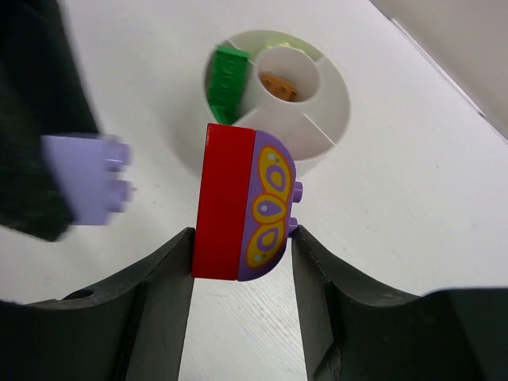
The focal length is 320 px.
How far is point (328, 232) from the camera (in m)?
0.366
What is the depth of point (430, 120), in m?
0.469
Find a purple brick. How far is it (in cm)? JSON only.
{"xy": [85, 163], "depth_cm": 11.0}
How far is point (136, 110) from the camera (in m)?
0.356
